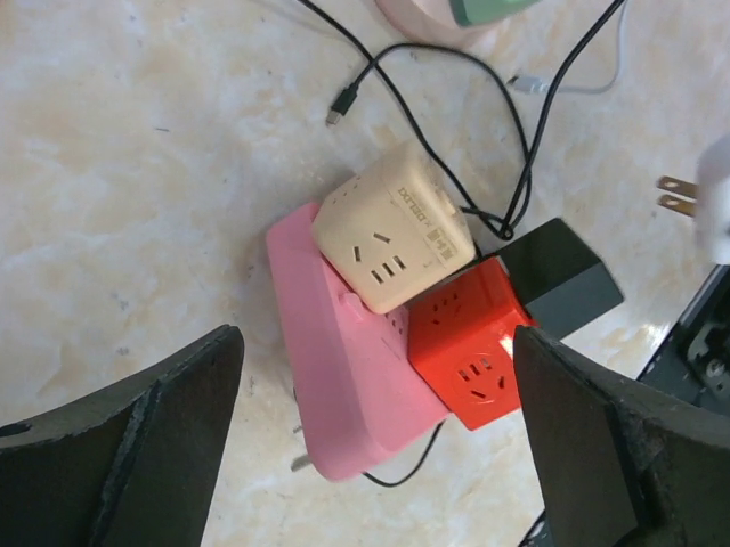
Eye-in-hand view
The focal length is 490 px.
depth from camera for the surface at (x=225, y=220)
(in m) 0.271 m
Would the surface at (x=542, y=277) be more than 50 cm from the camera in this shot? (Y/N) N
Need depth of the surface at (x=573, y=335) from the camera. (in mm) 364 mm
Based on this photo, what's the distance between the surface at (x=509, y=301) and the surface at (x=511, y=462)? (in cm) 16.8 cm
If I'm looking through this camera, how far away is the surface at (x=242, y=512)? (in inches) 11.0 in
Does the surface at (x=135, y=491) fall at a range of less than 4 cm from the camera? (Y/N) N
